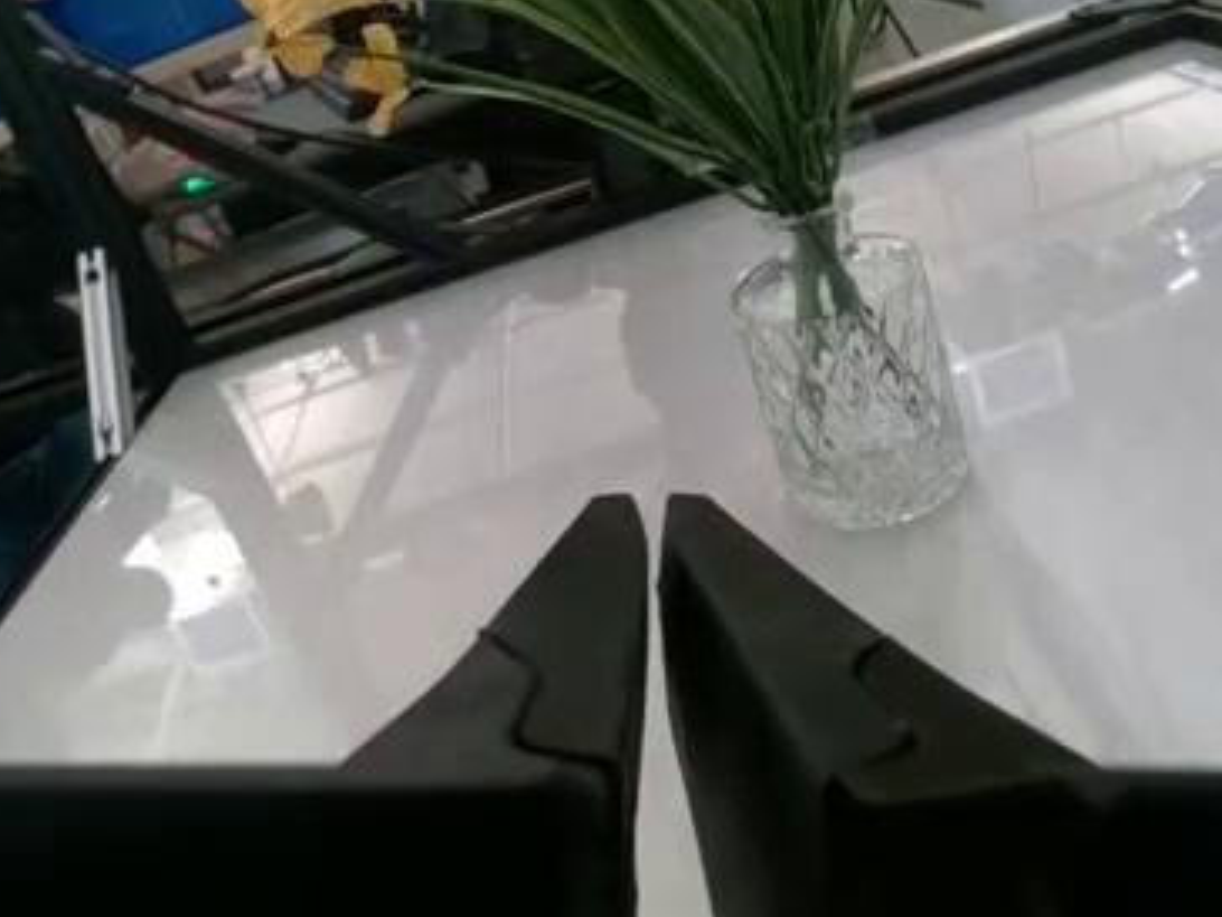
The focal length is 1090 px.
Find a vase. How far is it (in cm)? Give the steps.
Position in the image: (830, 303)
Opposite edges: (756, 391), (941, 344)
Size in pixels = sqrt((941 - 756)^2 + (391 - 344)^2) = 191 px
Physical size: about 6.2 cm
Depth = focal length * physical size / size in pixels = 1090 * 6.2 / 191 = 35.4 cm
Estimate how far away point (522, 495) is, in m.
0.476
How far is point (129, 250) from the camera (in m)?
0.750
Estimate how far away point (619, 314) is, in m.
0.620
